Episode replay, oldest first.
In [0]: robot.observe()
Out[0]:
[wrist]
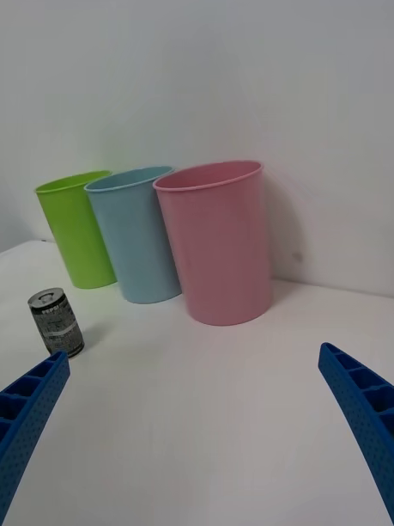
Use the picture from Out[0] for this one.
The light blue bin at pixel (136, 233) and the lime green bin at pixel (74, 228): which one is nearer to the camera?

the light blue bin

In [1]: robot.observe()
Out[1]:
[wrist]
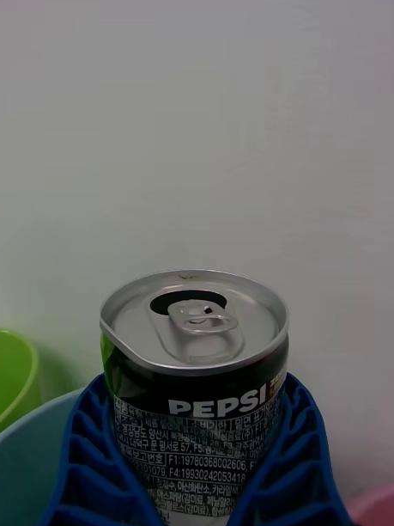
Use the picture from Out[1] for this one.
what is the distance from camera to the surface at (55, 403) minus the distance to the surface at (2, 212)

Approximately -2.3 inches.

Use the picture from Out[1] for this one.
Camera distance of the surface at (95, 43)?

It's about 7.8 inches away.

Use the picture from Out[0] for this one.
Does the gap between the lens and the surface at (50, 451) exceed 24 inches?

no

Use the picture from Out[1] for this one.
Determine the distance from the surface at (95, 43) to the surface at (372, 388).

My estimate is 10.3 inches.

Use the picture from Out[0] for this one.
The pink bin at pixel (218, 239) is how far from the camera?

I'd say 18.2 inches.

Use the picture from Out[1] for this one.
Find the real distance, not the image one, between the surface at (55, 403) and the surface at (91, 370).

Around 3.1 inches.

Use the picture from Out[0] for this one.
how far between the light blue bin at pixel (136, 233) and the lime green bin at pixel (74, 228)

About 6.9 inches.

